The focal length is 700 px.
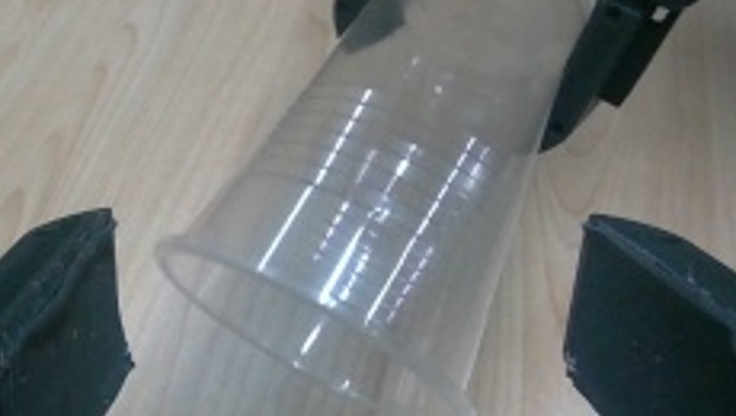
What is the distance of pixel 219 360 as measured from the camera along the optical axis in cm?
22.9

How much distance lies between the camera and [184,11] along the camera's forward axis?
1.183 ft

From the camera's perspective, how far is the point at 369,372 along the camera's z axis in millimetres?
164

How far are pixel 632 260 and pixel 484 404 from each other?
13.5 cm

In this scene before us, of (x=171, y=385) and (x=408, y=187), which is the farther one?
(x=171, y=385)

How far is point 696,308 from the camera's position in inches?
3.19

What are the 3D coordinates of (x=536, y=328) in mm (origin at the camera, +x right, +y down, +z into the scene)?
(53, 39, 232)

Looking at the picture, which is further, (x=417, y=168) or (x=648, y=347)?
(x=417, y=168)

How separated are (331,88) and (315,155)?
1.9cm

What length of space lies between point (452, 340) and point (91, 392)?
2.70 inches

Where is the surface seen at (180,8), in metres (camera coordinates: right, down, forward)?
(-0.100, -0.106, 0.362)

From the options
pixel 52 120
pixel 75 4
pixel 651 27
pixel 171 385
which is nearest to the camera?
pixel 651 27

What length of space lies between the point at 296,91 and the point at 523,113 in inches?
7.07

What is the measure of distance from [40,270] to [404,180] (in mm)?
68

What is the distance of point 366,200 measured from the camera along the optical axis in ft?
0.403

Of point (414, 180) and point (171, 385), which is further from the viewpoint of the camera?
point (171, 385)

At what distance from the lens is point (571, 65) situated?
0.497ft

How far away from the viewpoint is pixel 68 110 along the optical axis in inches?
12.45

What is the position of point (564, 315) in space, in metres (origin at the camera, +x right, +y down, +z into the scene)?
(0.063, 0.035, 0.235)

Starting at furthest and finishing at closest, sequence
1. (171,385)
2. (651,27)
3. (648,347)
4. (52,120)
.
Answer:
(52,120) > (171,385) > (651,27) > (648,347)

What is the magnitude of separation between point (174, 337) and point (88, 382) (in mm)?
155

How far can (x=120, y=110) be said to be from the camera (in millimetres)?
314

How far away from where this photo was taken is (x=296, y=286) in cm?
11.3
